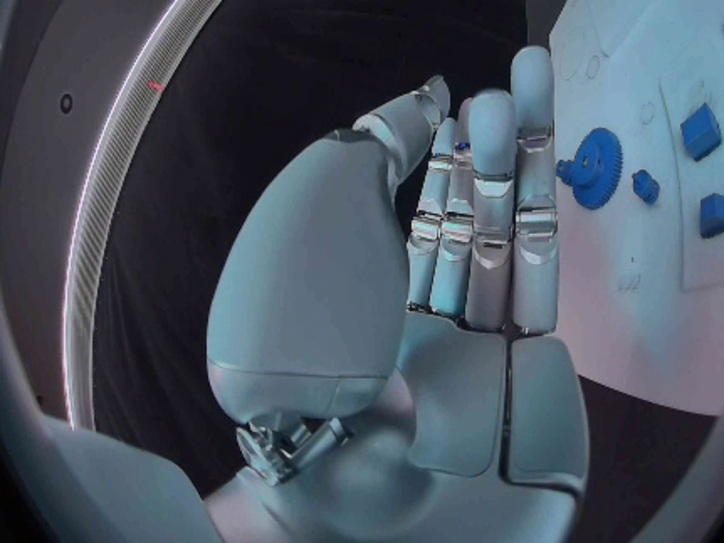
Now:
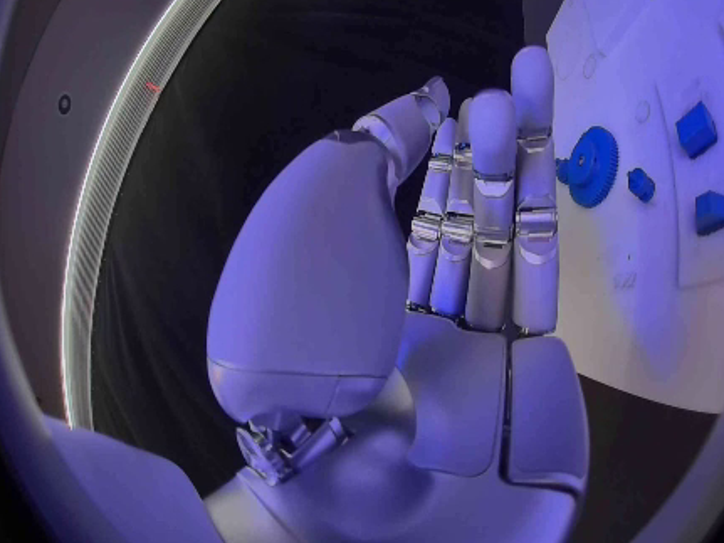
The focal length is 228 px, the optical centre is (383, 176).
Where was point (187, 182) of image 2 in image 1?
[188, 181]
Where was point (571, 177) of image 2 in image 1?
[575, 178]
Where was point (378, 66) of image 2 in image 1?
[380, 65]
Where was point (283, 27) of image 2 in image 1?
[284, 26]
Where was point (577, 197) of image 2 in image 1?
[580, 199]
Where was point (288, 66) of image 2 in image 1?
[289, 65]
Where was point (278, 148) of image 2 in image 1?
[279, 148]
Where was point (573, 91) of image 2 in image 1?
[576, 92]
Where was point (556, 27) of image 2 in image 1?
[560, 27]
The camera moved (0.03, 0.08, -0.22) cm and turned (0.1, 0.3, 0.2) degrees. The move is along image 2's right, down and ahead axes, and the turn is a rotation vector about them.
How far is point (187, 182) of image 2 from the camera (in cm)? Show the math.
In image 1: (188, 181)
Lens distortion: too large to triangulate
Depth by eye ≈ 66.1 cm
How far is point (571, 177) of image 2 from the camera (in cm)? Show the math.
In image 1: (575, 178)
Lens distortion: too large to triangulate
Depth by eye ≈ 16.6 cm
